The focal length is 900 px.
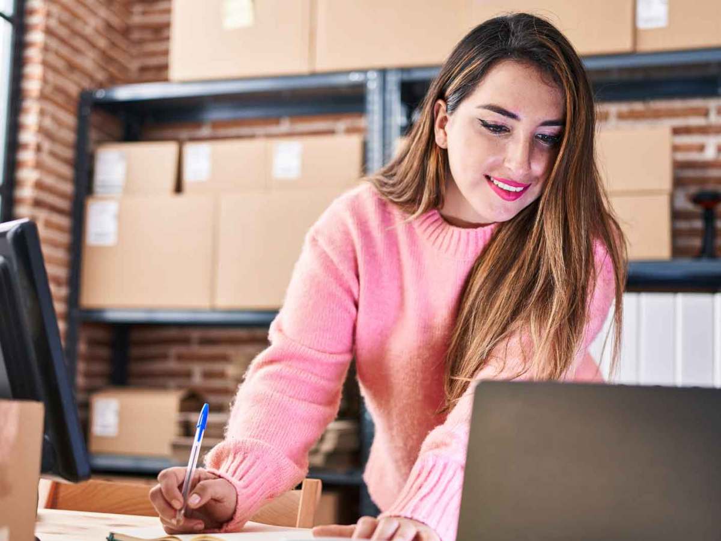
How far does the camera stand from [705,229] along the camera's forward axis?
258 centimetres

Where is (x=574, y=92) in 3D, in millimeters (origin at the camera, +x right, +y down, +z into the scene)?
(307, -256, 1289)

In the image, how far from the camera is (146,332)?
329 cm

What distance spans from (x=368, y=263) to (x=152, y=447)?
1638 mm

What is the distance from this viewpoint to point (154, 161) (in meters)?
2.91

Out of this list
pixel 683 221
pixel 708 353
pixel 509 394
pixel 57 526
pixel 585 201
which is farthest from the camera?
pixel 683 221

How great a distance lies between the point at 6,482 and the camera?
77 cm

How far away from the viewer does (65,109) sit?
3.03 m

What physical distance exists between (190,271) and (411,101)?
89 cm

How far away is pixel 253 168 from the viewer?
9.23 feet

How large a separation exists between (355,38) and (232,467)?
1.84 metres

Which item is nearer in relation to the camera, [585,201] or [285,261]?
[585,201]

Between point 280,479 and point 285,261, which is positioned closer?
point 280,479

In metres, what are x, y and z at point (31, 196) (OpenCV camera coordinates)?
(-1.06, -0.24, 2.88)

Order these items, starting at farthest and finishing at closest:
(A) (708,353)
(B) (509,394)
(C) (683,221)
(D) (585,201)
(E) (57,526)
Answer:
(C) (683,221)
(A) (708,353)
(D) (585,201)
(E) (57,526)
(B) (509,394)

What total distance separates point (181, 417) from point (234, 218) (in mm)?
645

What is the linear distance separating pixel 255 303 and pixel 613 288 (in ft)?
5.02

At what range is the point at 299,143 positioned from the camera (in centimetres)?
278

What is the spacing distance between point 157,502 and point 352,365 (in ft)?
5.45

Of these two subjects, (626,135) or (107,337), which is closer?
(626,135)

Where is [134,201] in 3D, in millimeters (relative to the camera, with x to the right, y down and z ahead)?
(-722, -222, 2867)

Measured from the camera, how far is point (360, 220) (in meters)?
1.44

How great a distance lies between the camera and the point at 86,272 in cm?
291
